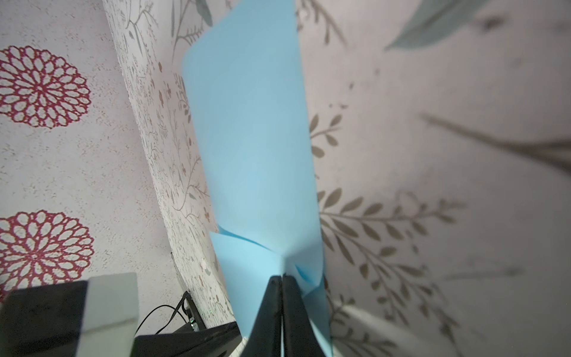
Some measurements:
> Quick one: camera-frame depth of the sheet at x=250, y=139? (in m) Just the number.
0.092
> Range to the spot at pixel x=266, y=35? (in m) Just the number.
0.068
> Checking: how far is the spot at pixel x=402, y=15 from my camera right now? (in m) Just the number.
0.039
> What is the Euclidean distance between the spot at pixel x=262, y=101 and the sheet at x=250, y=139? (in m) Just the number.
0.019
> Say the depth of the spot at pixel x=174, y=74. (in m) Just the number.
0.163
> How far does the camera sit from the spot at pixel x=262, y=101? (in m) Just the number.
0.078
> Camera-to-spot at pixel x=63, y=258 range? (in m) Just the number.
0.511
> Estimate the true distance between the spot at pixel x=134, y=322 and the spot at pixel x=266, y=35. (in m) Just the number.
0.131
